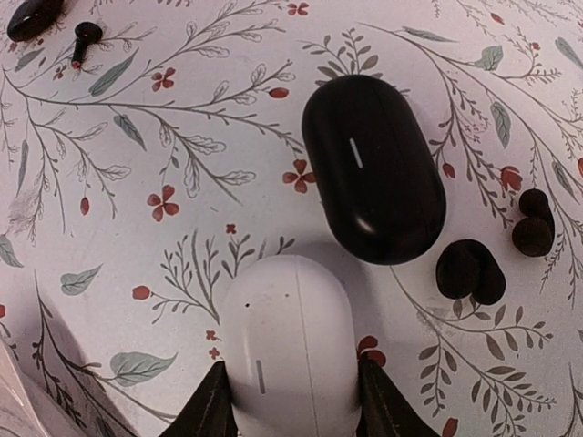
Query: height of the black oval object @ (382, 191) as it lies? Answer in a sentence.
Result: As it sits, the black oval object @ (382, 191) is 2.3 cm tall.
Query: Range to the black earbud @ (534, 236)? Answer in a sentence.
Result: Looking through the camera, the black earbud @ (534, 236) is about 9.0 cm away.
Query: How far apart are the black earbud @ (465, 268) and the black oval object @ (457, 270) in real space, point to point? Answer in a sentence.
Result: The black earbud @ (465, 268) and the black oval object @ (457, 270) are 0.3 cm apart.
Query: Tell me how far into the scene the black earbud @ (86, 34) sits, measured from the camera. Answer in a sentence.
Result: From where the picture was taken, the black earbud @ (86, 34) is about 13.5 cm away.
